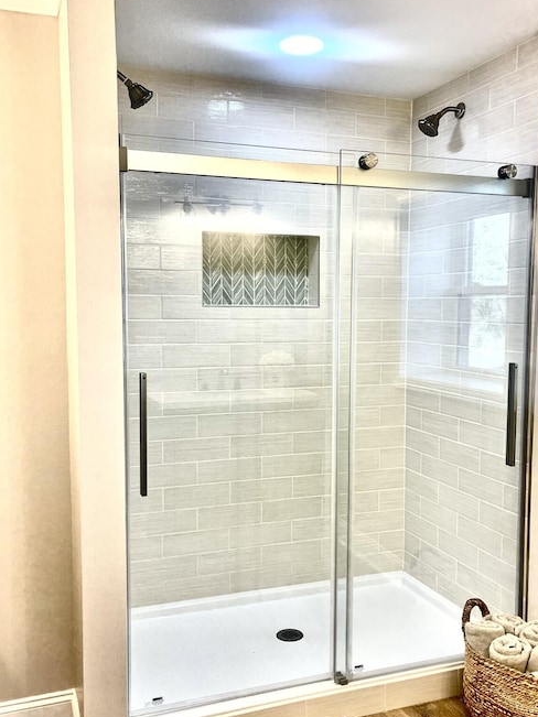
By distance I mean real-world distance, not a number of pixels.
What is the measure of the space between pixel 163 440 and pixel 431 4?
67.5 inches

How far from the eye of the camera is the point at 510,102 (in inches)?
109

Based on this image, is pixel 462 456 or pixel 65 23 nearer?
pixel 65 23

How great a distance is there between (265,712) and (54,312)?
5.04 ft

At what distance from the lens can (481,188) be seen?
264cm

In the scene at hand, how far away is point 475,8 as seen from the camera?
2.38 metres

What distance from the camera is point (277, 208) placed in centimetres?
248

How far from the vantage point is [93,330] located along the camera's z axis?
6.88 feet

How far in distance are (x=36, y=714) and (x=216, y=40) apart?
2.50 meters

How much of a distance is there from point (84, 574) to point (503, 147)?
2218mm

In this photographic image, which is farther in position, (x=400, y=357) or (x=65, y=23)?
(x=400, y=357)

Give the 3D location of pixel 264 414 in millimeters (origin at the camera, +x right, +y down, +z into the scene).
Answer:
(-18, 208, 2620)

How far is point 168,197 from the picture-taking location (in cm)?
235

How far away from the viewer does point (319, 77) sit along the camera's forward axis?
3.08 m

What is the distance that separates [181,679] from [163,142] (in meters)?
1.80

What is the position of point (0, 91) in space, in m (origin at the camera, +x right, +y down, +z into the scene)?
(-0.87, -0.86, 2.34)

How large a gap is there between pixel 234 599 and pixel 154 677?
0.41 meters

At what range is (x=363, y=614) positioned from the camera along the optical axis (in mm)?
2667

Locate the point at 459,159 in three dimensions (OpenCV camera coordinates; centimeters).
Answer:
(79, -83, 296)

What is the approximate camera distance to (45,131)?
7.83 feet
